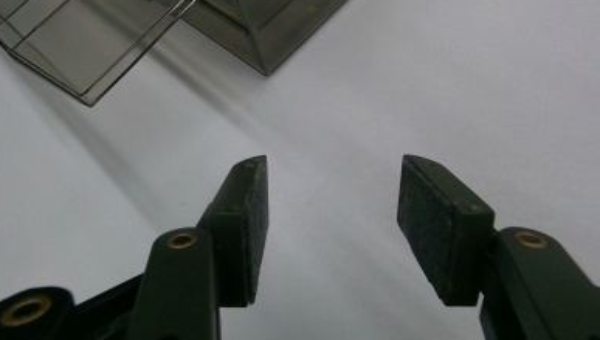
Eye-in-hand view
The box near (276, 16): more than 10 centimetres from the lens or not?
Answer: Yes
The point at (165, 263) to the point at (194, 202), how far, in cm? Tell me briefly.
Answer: From the point at (165, 263) to the point at (194, 202) it is 12.2 centimetres.
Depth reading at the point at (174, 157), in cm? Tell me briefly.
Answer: In camera coordinates, the point at (174, 157) has a depth of 19.4 centimetres.
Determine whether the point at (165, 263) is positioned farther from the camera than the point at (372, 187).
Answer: No
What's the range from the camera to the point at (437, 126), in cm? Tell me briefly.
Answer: From the lens, the point at (437, 126) is about 17.4 centimetres away.
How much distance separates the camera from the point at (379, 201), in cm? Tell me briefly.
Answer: In this image, the depth of the point at (379, 201) is roughly 16.5 centimetres.
